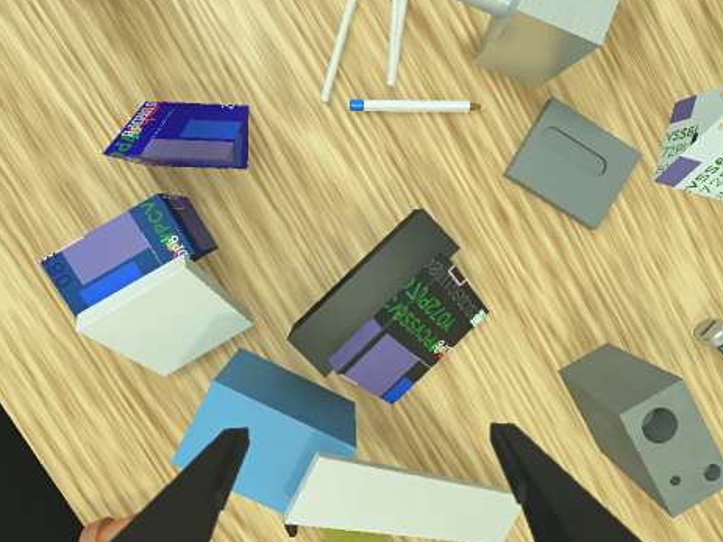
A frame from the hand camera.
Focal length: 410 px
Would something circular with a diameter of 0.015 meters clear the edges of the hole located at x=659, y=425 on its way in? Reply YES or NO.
YES.
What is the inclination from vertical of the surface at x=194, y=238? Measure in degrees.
1 degree.
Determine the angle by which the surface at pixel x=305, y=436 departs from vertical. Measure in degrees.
90 degrees.
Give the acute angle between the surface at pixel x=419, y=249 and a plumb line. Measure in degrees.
90 degrees.
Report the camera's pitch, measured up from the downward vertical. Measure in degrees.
8 degrees.
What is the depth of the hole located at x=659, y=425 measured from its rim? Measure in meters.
0.020 meters.
